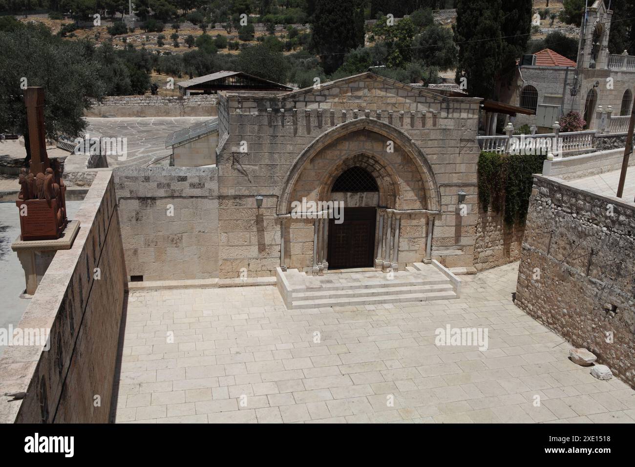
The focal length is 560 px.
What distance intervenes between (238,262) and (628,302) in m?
9.37

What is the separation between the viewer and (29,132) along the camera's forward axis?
8.95m

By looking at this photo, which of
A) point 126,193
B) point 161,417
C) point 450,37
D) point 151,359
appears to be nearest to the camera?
point 161,417

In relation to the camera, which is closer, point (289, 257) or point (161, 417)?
point (161, 417)

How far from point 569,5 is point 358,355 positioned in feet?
162

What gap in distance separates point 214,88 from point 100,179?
67.9 feet

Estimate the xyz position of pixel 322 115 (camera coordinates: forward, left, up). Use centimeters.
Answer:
(1470, -13, 309)

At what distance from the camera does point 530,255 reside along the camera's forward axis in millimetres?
14852

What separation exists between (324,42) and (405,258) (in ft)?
145

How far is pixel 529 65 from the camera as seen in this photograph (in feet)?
97.5

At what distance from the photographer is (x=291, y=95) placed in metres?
14.4

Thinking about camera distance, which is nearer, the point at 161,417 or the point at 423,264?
the point at 161,417

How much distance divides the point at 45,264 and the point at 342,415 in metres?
5.67

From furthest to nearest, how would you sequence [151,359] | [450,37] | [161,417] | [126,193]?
[450,37] → [126,193] → [151,359] → [161,417]

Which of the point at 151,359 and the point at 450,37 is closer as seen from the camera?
the point at 151,359

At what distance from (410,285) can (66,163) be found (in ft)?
32.8

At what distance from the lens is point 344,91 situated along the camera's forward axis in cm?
1473

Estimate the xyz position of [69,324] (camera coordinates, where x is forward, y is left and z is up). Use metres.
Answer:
(6.35, 2.80, -1.03)

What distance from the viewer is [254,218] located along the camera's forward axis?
1508 centimetres

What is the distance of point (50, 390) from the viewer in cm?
511

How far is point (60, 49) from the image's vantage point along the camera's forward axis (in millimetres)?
21891

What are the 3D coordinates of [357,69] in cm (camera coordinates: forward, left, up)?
(4803, -344, 1405)

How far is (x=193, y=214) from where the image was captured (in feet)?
48.5
